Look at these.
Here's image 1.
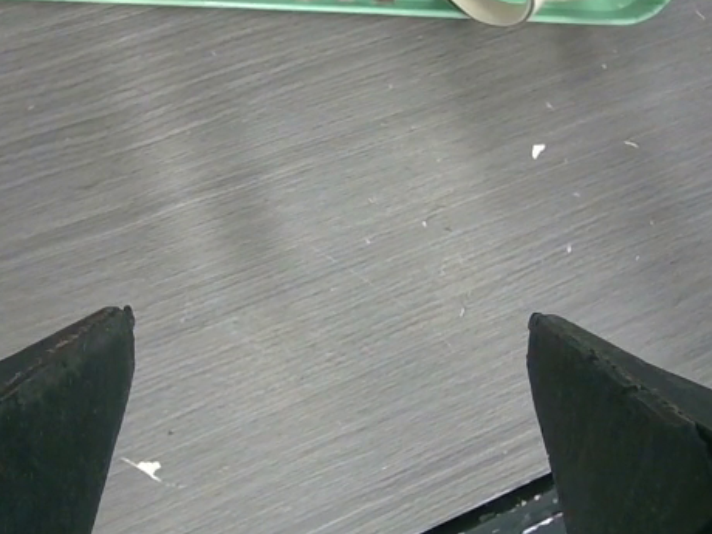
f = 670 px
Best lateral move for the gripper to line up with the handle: right.
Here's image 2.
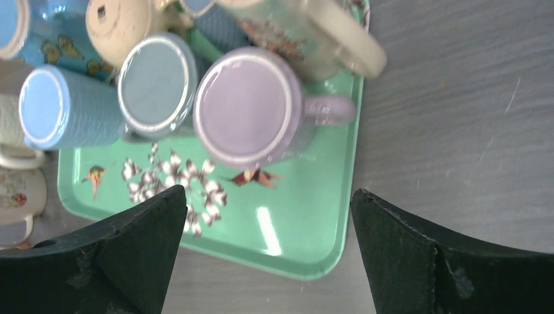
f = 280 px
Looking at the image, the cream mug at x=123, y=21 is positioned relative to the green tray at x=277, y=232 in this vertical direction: up.
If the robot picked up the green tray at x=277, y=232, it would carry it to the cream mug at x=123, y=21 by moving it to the left in the frame.
